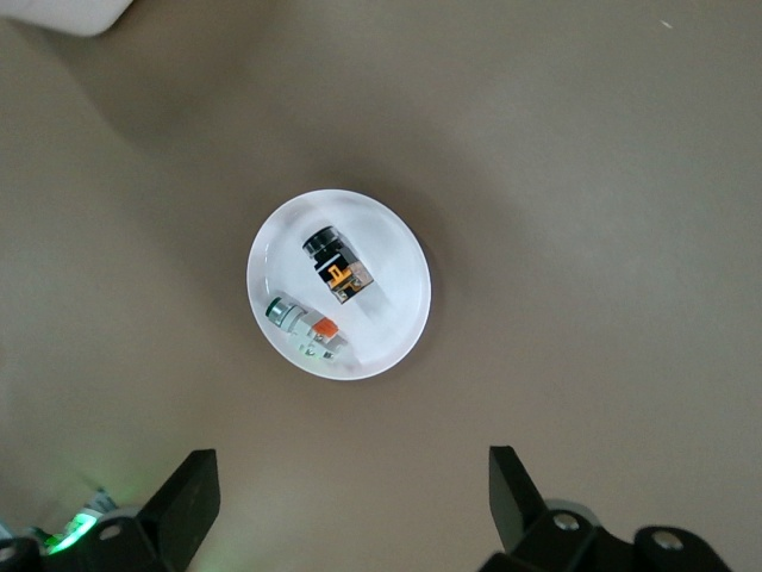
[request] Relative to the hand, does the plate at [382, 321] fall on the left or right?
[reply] That's right.
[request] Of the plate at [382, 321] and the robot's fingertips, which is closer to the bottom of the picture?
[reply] The robot's fingertips are closer to the bottom edge than the plate at [382, 321].
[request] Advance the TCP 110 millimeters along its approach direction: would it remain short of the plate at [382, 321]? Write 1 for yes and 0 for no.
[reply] 1
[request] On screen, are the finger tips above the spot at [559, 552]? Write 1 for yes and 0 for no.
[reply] 1.
